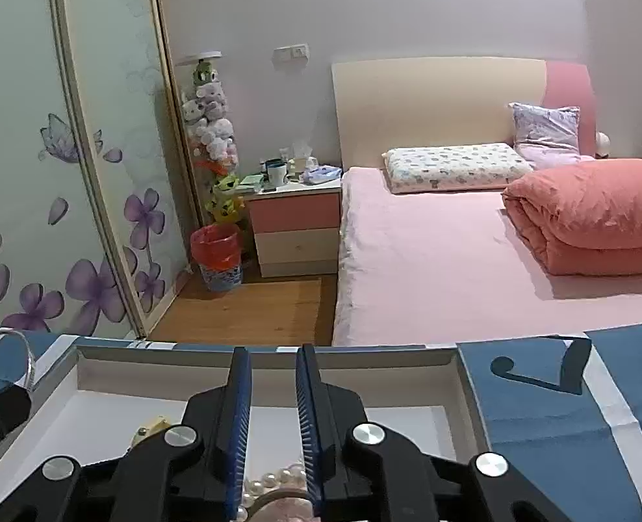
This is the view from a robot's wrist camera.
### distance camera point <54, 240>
115.4 cm.

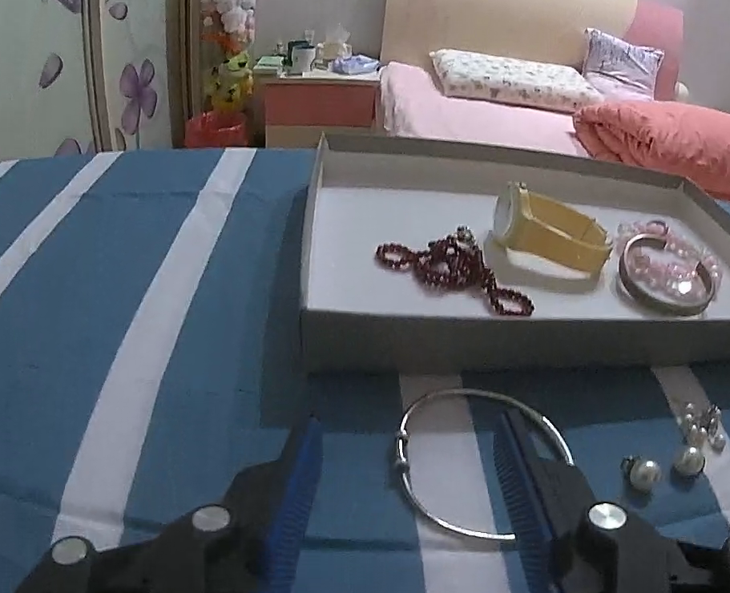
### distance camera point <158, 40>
162.9 cm.

